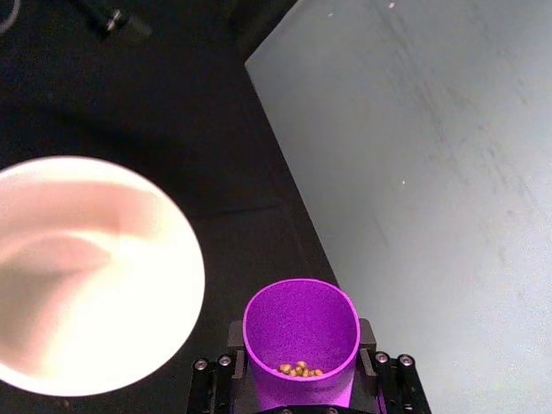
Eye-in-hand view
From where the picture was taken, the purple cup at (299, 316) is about seventeen centimetres away.
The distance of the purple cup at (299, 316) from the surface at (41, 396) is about eighteen centimetres.
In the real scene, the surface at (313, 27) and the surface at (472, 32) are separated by thirty-four centimetres, point to point.
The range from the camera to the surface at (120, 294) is twenty-five centimetres.
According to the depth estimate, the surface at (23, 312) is twenty centimetres from the camera.
